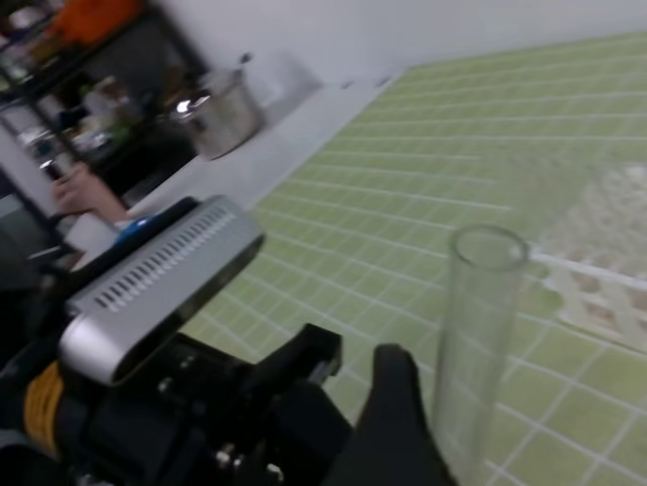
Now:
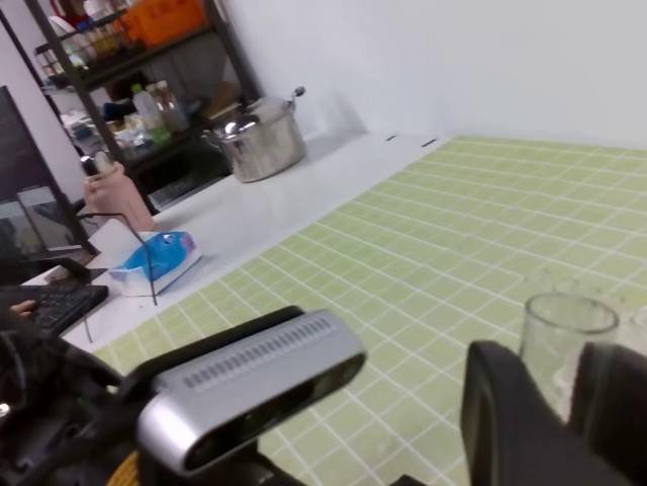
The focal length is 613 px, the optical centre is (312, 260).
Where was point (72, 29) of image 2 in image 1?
[7, 41]
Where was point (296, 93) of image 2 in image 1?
[242, 60]
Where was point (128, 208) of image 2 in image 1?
[99, 203]
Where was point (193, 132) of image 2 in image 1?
[151, 121]
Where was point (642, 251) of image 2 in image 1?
[603, 130]
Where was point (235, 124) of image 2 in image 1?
[186, 101]
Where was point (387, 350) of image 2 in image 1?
[376, 277]
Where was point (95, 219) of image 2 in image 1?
[69, 220]
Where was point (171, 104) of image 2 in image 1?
[123, 99]
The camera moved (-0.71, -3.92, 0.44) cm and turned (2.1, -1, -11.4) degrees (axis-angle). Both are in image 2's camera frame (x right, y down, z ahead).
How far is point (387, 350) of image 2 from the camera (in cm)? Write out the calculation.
In image 1: (376, 277)
Lens distortion: small
Corrected for the turn = (376, 277) rotated by (-2.1, 1, 11.4) degrees = (380, 313)
Shift in y = 313 - 350 = -37 px
Pixels from centre = 313 - 260 = 53 px
Depth = (focal length · move down - pixels from centre · move ahead) / shift = (613 · (-3.92) - 53 · 0.44) / (-37) = (-2402.96 - 23.32) / (-37) = -2426.28 / (-37) = 65.6 cm
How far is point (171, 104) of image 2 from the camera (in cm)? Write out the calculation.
In image 1: (123, 99)
Lens distortion: small
Corrected for the turn = (123, 99) rotated by (-2.1, 1, 11.4) degrees = (169, 91)
Shift in y = 91 - 104 = -13 px
Pixels from centre = 91 - 260 = -169 px
Depth = (focal length · move down - pixels from centre · move ahead) / shift = (613 · (-3.92) - (-169) · 0.44) / (-13) = (-2402.96 - (-74.36)) / (-13) = -2328.6 / (-13) = 179.1 cm
